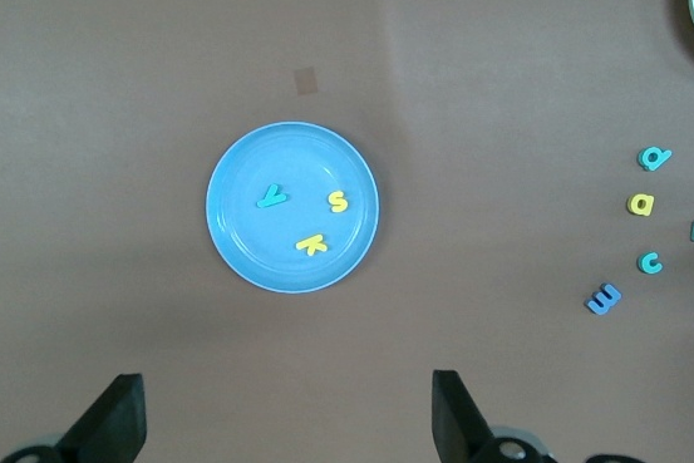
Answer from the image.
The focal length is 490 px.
Question: Is the blue plate located at (x=274, y=249) more than 30 centimeters wide, edge to edge?
(a) Yes (b) No
Answer: (b) No

